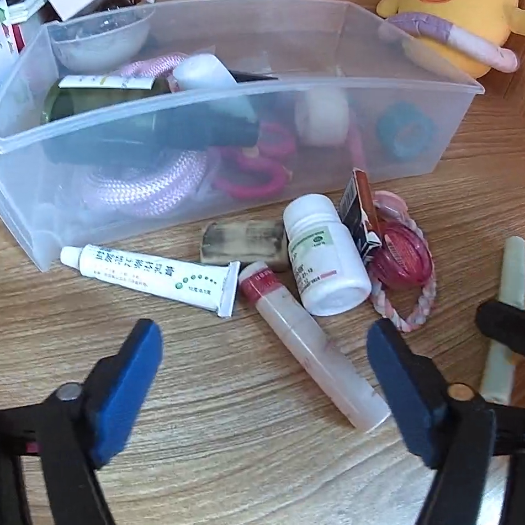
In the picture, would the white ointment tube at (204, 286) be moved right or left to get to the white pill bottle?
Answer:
right
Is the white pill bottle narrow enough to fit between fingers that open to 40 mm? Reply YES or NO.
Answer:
YES
